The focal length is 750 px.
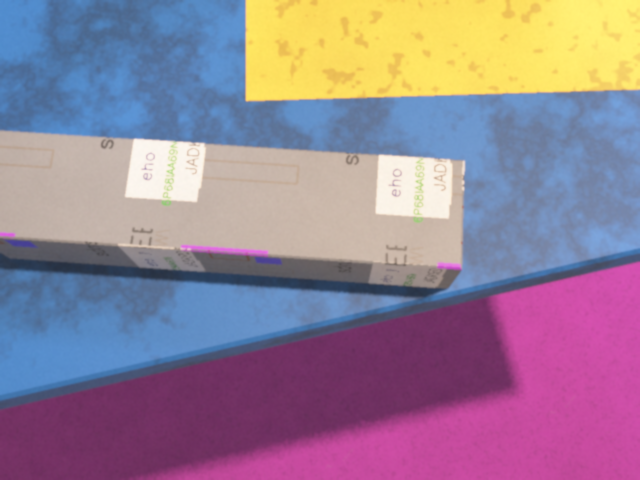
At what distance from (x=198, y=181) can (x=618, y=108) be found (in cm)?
20.4

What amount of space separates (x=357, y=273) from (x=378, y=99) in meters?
0.093

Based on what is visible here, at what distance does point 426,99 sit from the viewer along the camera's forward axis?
0.363 meters

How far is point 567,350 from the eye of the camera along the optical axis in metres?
1.032

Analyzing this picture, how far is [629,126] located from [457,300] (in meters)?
0.117

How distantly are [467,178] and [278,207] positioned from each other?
9.7 cm

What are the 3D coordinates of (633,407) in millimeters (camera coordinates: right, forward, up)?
(423, 1010, -226)

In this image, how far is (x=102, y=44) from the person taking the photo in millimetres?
373

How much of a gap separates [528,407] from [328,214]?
79.2 centimetres

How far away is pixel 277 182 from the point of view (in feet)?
1.025

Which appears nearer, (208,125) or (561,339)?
(208,125)

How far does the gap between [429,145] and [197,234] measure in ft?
0.399

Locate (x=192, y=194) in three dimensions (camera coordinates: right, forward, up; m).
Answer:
(-0.053, 0.311, 0.019)

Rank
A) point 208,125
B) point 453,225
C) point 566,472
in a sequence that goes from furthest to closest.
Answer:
point 566,472 → point 208,125 → point 453,225

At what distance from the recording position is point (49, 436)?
3.303 ft

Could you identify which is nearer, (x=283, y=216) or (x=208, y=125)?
(x=283, y=216)

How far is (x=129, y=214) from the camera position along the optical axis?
1.014 ft

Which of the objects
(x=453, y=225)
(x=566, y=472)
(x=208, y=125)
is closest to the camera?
(x=453, y=225)

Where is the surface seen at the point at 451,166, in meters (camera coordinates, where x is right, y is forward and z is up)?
(0.055, 0.314, 0.031)

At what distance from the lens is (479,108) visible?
0.362 metres

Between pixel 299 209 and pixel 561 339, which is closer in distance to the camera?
pixel 299 209

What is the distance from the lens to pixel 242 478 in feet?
3.247

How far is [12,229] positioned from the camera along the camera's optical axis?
30.8 cm
